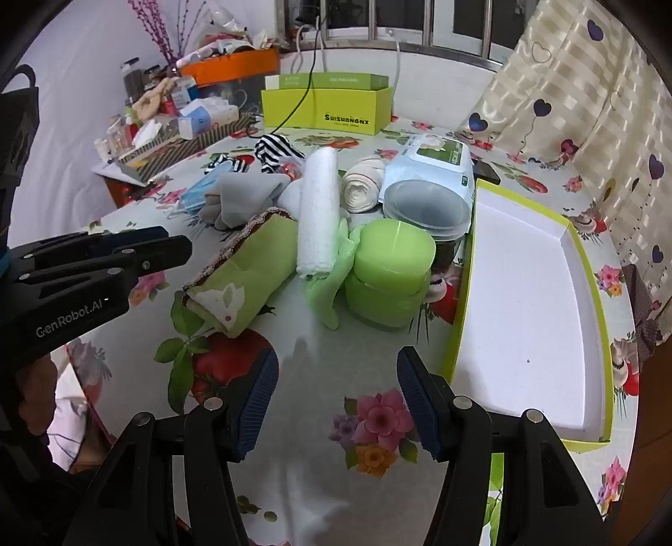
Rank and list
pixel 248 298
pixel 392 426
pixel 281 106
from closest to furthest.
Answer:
pixel 392 426 < pixel 248 298 < pixel 281 106

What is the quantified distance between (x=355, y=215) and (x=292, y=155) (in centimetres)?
14.3

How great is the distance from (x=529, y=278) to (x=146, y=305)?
371mm

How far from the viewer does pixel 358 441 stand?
0.430 feet

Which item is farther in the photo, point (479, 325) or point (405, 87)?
point (405, 87)

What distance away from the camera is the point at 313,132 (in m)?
0.46

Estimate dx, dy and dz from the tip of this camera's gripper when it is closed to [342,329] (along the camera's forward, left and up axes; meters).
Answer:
(0.051, -0.004, 0.005)

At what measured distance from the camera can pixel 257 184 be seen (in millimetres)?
221

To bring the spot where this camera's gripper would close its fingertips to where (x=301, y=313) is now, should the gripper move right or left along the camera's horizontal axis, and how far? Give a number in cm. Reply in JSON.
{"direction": "left", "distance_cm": 2.6}

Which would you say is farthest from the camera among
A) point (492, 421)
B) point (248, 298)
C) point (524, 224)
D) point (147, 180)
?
point (147, 180)

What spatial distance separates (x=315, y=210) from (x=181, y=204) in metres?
0.20

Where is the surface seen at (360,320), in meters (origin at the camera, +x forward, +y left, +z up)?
(0.185, -0.018, -0.025)

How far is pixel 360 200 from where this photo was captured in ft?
0.83

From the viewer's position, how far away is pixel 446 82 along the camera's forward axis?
41.7cm

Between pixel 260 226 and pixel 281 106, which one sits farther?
pixel 281 106

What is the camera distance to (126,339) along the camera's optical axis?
0.17m

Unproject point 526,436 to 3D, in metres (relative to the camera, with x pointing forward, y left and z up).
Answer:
(0.051, -0.056, -0.045)

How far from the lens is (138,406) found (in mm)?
133

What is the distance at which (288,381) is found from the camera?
0.15 m

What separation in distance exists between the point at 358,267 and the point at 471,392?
11.2 cm

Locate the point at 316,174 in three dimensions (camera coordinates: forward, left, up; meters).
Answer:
(0.181, 0.014, 0.083)

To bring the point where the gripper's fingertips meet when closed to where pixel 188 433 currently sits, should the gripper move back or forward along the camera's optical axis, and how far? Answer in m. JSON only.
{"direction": "back", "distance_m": 0.072}

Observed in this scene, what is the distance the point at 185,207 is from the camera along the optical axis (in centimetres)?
27.0

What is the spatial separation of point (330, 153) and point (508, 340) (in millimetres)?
200

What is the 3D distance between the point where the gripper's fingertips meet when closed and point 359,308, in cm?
4.7

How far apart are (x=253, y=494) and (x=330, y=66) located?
2.683 ft

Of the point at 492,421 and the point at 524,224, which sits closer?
the point at 492,421
